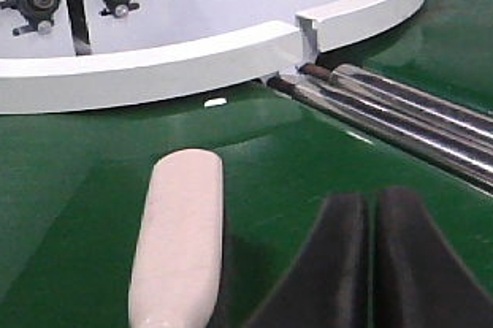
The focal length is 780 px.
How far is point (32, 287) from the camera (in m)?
0.41
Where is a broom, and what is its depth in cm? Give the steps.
Location: (176, 238)
Edges: (129, 296), (209, 314)
Size in pixels = sqrt((209 - 129)^2 + (314 - 296)^2) = 82 px
True size: about 3.4 cm
Distance = focal length * true size / size in pixels = 780 * 3.4 / 82 = 32.3 cm
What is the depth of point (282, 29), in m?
0.69
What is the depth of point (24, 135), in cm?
58.2
